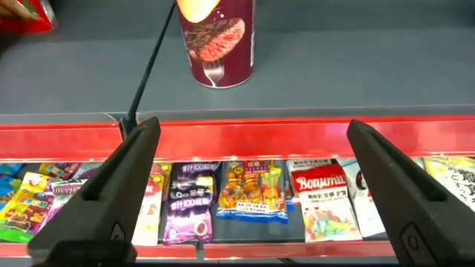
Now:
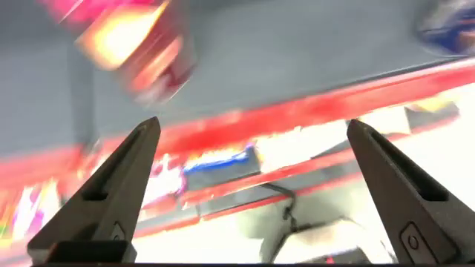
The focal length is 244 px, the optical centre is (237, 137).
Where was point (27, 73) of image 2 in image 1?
[104, 55]
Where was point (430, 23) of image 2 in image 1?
out of view
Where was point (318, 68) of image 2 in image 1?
[398, 87]
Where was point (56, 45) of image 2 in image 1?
[135, 40]
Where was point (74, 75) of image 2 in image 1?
[142, 60]
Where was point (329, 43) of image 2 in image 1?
[411, 68]
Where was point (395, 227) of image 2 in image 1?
on the gripper
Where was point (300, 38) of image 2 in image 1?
[376, 61]
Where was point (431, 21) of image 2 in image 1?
out of view
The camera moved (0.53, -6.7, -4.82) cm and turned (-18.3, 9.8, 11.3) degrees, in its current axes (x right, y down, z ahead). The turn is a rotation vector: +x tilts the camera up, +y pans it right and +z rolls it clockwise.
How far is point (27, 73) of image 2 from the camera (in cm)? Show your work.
Same point in image 1: (104, 55)
Lens distortion: small
Corrected for the turn = (104, 55) rotated by (18.3, -9.8, -11.3) degrees = (-16, -21)
Disparity in y = -21 − 73 = -94 px
Pixels from centre = -21 − 137 = -158 px
Depth = (focal length × move down − pixels from centre × move ahead) / disparity = (244 × (-6.7) − (-158) × (-4.82)) / (-94) = (-1634.8 − 761.56) / (-94) = -2396.36 / (-94) = 25.5 cm
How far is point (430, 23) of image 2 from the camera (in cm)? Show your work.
Same point in image 1: out of view, so can't triangulate
Depth by eye ≈ 27.7 cm
